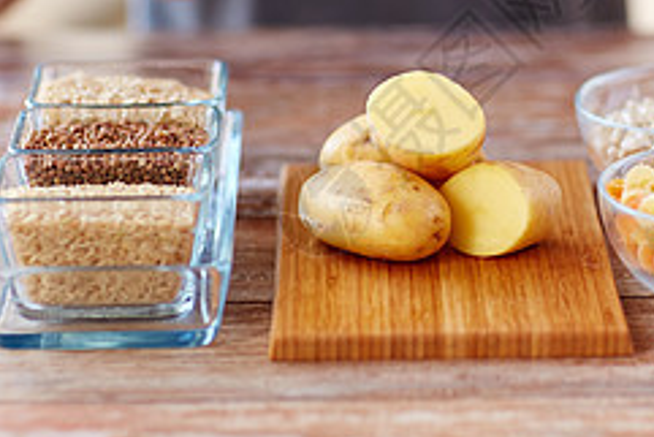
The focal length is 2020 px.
**Question:** Estimate depth: the potato near [375, 210].
a. 933.4 cm
b. 106.1 cm
c. 452.2 cm
d. 219.1 cm
**Answer:** b

**Question:** I'd like the distance from the camera to the pile of potato near [424, 180].
a. 188.4 cm
b. 109.4 cm
c. 324.2 cm
**Answer:** b

**Question:** What is the distance between the camera and the stacked glass container near [112, 210]?
a. 147.2 cm
b. 101.2 cm
c. 311.5 cm
d. 214.1 cm
**Answer:** b

**Question:** i need the depth for the wooden cutting board near [449, 294]
a. 177.0 cm
b. 104.4 cm
**Answer:** b

